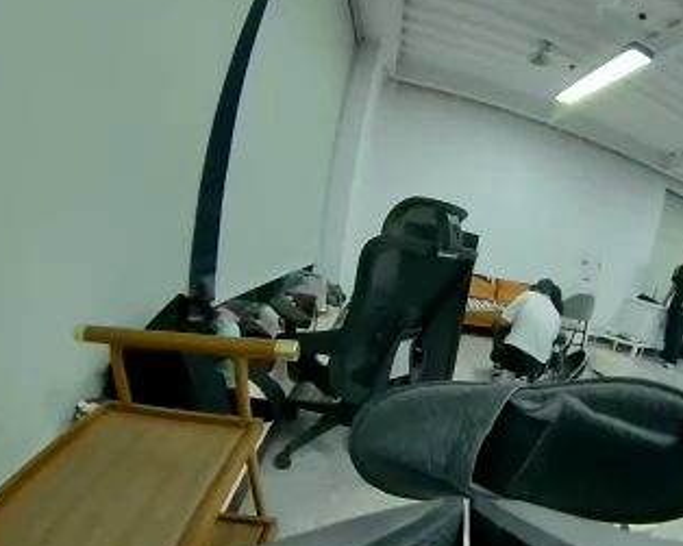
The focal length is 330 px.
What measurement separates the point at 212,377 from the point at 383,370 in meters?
0.61

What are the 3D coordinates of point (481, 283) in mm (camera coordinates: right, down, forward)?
(1647, 96, 3671)

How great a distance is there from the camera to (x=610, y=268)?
11.264 feet

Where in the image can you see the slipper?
(542,442)

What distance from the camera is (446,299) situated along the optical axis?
1285 millimetres

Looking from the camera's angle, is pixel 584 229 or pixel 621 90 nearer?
pixel 621 90

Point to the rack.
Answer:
[88,507]

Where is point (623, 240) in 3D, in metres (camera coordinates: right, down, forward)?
(3.702, -0.626, 3.374)

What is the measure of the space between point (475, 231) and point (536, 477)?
3.89 meters

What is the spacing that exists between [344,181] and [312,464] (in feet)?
7.55

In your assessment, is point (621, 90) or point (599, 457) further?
point (621, 90)

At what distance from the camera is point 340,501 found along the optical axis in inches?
43.20

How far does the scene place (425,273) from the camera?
112.2 cm

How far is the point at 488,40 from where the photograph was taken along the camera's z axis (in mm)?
2666

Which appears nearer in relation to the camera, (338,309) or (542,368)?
(542,368)

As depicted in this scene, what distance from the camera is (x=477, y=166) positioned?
365.6 centimetres

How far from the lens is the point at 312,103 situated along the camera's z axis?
2.11 meters

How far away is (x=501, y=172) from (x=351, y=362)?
3.44 metres

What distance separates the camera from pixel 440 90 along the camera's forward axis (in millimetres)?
3600
